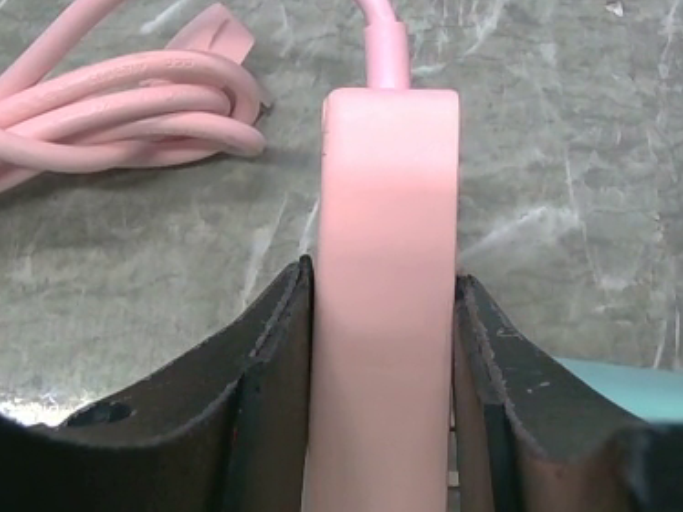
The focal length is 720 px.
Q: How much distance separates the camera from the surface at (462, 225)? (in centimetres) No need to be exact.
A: From the viewpoint of this photo, the surface at (462, 225) is 25 cm away.
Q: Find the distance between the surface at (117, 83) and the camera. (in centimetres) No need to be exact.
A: From where the picture was taken, the surface at (117, 83) is about 20 cm away.
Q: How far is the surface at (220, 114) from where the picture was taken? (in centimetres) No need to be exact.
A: The photo places the surface at (220, 114) at a depth of 22 cm.
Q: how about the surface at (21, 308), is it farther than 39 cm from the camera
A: No.
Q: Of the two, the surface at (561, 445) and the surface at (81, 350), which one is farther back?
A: Of the surface at (561, 445) and the surface at (81, 350), the one with the larger depth is the surface at (81, 350).
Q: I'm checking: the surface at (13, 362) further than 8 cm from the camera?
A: Yes.
